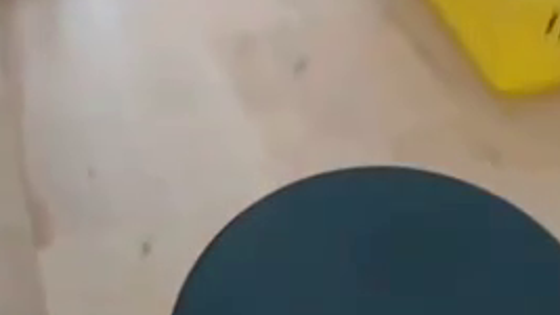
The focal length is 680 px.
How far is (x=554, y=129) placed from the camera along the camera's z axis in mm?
277

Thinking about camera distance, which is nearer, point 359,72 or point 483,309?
point 483,309

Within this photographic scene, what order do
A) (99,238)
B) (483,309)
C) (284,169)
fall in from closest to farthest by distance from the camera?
(483,309), (99,238), (284,169)

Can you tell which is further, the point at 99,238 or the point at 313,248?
the point at 99,238

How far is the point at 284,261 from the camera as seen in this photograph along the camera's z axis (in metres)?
0.072

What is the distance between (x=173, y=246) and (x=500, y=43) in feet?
0.485

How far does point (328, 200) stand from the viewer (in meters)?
0.077

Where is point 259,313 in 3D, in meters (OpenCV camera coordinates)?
(-0.002, 0.016, 0.069)

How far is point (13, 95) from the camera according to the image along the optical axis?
304 mm

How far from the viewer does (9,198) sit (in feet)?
0.848

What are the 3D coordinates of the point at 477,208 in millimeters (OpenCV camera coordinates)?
(22, 6, 75)

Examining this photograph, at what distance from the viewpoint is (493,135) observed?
0.275m

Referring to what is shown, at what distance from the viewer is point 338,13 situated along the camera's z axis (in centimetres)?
34.1

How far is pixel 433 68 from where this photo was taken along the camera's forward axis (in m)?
0.309

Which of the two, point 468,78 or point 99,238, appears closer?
point 99,238

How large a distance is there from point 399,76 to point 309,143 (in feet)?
0.190

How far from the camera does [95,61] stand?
1.050 ft

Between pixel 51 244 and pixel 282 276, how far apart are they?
0.621 ft

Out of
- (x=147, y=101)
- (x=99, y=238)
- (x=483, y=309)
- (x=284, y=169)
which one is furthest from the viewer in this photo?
(x=147, y=101)

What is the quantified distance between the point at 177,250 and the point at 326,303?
0.175 meters

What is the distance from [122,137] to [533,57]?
0.167 meters

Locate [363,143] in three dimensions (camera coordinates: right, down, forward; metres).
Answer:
(0.034, -0.005, 0.275)

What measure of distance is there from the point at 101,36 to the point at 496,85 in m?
0.182
